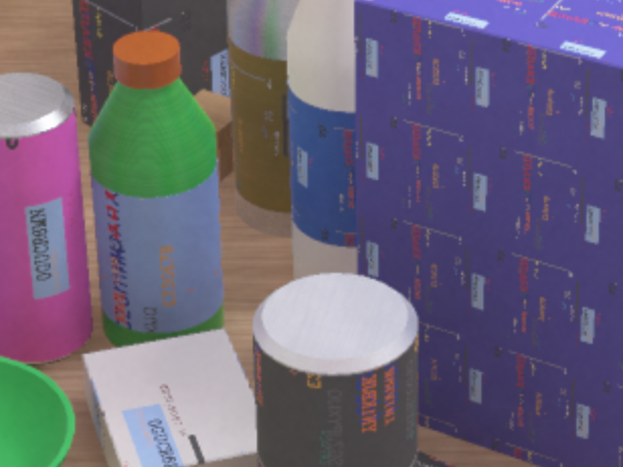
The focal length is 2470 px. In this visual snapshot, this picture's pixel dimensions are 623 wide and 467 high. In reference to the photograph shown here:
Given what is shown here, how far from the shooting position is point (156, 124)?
43.48 inches

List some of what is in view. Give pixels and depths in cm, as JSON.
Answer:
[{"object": "can", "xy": [27, 217], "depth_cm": 111.1}, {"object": "box", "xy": [174, 425], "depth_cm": 108.0}]

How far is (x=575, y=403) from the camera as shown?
106.5cm

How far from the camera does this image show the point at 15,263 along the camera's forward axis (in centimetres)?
112.5

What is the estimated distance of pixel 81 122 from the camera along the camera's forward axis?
4.409 ft

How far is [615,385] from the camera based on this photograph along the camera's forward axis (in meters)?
1.049

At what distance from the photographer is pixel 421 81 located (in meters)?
1.019

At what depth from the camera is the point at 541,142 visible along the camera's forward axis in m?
1.003
